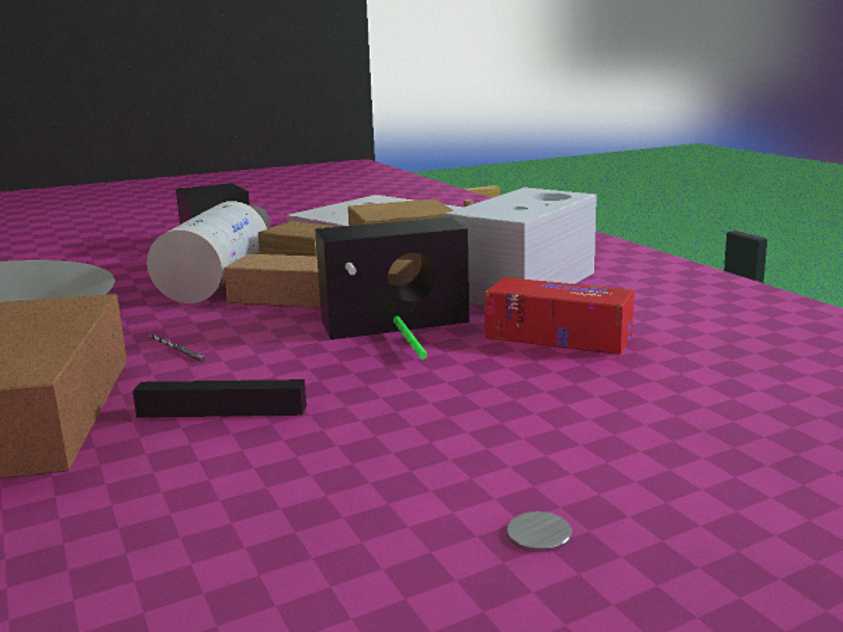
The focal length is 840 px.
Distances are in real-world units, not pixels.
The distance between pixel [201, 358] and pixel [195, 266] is 0.121 meters.
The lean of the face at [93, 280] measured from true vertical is 67 deg.
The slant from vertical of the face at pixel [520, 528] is 90 deg.
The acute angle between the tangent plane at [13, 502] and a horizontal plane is 0 deg.
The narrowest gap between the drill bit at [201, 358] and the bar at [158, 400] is 0.062 meters.
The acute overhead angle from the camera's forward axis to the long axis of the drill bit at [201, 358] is 43 deg.
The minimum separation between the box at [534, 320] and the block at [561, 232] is 0.021 meters.
